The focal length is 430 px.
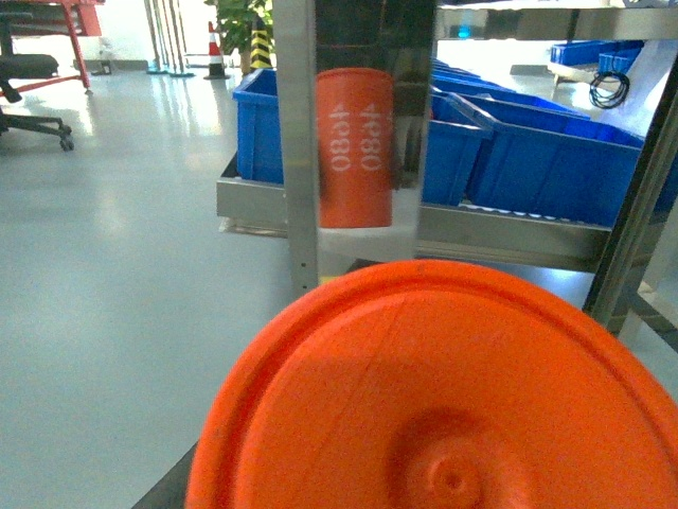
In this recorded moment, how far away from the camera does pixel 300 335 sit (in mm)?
82

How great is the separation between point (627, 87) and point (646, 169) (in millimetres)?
934

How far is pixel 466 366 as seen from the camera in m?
0.078

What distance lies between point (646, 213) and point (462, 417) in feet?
2.830

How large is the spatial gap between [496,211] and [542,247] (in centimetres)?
13.1

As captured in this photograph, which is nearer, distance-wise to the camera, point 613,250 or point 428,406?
point 428,406

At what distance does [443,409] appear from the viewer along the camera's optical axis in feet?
0.254

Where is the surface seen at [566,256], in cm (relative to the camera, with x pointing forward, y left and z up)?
(89.4, -46.7, 1.5)

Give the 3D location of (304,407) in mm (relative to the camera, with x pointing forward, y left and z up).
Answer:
(75, 7, -26)

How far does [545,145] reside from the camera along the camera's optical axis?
32.12 inches

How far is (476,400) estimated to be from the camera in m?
0.077

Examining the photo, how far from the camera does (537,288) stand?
0.270 ft

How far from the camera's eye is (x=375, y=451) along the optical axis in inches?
2.90

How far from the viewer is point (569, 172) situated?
85.3 cm

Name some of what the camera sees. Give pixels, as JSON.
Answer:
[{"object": "orange capacitor", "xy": [355, 147]}]

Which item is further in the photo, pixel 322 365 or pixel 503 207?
pixel 503 207

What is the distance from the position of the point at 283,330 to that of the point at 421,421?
3.1cm
